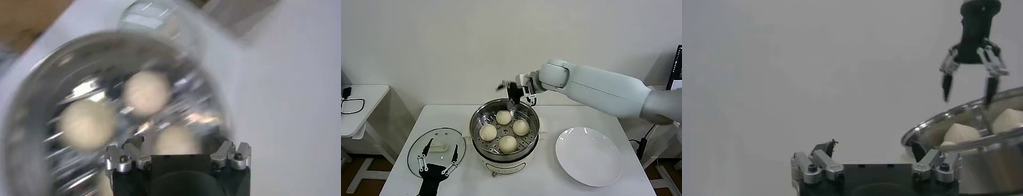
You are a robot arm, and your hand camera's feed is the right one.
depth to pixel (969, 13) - 37 centimeters.
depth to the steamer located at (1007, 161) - 22 centimeters.
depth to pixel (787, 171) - 69 centimeters.
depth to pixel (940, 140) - 45 centimeters.
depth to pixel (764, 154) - 69 centimeters.
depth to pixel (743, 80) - 69 centimeters.
